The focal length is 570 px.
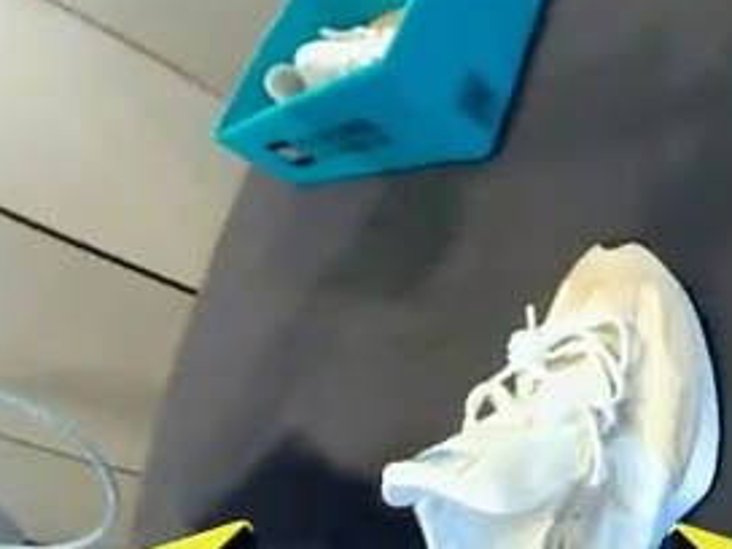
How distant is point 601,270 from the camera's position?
0.29 m

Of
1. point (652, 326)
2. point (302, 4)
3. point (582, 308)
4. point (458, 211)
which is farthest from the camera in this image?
point (302, 4)

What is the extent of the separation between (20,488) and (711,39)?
7.064 feet

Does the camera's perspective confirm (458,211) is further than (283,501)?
No

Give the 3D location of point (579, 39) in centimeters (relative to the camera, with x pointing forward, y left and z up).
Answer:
(47.0, -19.0, 22.5)

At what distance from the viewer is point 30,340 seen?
149.9 cm

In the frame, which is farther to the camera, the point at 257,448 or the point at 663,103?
the point at 257,448

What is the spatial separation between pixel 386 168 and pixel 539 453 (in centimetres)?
44.2

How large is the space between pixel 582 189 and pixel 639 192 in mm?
50

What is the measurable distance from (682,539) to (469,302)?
0.36 m

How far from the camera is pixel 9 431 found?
157.7 cm

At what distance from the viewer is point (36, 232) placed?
1.40 metres

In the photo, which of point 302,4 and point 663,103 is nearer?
point 663,103

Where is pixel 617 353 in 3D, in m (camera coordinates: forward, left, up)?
(0.256, -0.123, -0.038)

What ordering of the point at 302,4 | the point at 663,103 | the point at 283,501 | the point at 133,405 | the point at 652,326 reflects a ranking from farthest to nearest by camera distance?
the point at 133,405 → the point at 302,4 → the point at 283,501 → the point at 663,103 → the point at 652,326

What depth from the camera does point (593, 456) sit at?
0.711 ft

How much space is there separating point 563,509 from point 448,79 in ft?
1.20

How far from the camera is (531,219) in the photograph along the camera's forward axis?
0.43 metres

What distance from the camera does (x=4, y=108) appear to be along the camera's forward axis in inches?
53.69

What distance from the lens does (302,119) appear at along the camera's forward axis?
1.842ft

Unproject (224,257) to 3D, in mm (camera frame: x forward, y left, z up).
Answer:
(906, 231, 31)

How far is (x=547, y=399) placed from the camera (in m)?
0.25

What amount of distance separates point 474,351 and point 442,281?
0.268ft
